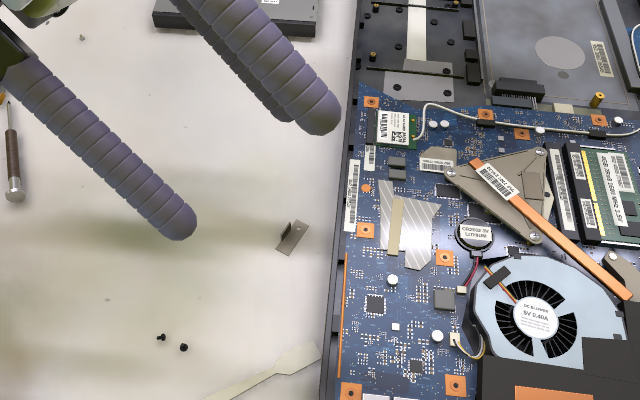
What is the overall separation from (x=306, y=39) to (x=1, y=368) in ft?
0.99

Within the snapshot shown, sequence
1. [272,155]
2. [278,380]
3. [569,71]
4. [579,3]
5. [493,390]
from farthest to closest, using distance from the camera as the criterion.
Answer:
1. [579,3]
2. [569,71]
3. [272,155]
4. [278,380]
5. [493,390]

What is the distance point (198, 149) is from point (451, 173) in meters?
0.17

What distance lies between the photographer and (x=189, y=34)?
40.9 centimetres

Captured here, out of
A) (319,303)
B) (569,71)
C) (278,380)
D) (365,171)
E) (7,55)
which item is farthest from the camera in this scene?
(569,71)

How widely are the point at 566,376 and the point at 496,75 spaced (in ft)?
0.73

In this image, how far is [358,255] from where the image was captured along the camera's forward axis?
0.28 metres

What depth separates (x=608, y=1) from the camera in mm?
425

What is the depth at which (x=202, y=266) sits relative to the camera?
298 millimetres

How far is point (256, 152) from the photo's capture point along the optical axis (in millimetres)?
346

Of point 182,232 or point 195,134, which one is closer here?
point 182,232

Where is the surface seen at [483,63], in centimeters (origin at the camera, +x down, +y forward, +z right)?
(-10.2, 38.6, 12.2)

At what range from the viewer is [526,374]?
0.24 metres

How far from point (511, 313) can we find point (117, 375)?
0.20 metres

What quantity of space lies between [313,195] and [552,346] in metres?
0.16

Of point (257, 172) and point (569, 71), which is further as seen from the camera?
point (569, 71)

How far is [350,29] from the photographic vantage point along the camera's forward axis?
1.380 feet

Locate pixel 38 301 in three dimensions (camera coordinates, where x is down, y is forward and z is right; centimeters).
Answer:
(5.5, 28.2, -15.4)

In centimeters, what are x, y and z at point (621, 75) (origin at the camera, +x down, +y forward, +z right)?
(-9.3, 38.4, 22.4)

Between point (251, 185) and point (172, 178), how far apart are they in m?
0.05

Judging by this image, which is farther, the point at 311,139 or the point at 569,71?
the point at 569,71

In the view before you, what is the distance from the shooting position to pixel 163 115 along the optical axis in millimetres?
361

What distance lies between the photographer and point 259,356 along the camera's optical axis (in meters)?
0.27
